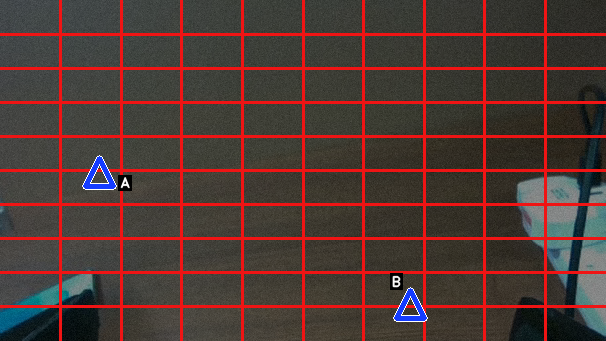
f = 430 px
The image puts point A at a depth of 691 millimeters.
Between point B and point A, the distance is 553 millimeters.
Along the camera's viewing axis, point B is 336 millimeters out.
